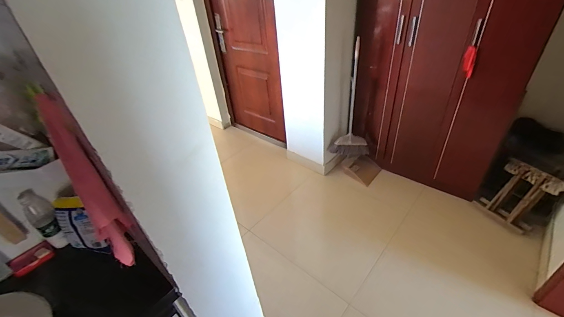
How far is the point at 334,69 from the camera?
178.1cm

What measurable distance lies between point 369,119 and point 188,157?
175.9cm

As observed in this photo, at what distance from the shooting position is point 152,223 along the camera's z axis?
68.5 centimetres

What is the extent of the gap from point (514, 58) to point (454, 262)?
117.6 centimetres

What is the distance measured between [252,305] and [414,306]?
2.898 feet

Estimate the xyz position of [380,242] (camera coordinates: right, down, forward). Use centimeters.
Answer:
(62.7, 53.4, 169.8)

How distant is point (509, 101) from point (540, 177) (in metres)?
0.498

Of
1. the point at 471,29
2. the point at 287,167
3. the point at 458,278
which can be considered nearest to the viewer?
the point at 471,29

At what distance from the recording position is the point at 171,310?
78.3 centimetres

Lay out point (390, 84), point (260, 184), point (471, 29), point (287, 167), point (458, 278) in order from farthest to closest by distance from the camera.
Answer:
1. point (287, 167)
2. point (260, 184)
3. point (390, 84)
4. point (458, 278)
5. point (471, 29)

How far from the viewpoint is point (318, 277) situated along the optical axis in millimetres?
1574

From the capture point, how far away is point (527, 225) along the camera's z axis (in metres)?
1.646

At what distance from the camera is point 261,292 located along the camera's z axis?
1.538 m

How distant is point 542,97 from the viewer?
1.745 m

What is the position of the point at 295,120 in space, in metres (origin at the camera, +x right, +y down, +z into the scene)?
(0.113, -0.315, 2.212)

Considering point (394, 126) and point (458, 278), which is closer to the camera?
point (458, 278)

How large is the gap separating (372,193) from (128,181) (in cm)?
180.9

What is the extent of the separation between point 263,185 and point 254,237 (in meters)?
0.469

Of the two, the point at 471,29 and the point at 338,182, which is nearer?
the point at 471,29

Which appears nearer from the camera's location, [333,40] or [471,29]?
[471,29]

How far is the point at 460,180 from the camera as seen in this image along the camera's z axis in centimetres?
182.9

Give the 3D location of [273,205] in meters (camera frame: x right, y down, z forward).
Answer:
(-0.061, 0.342, 1.962)

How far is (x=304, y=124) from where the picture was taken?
222.3 cm
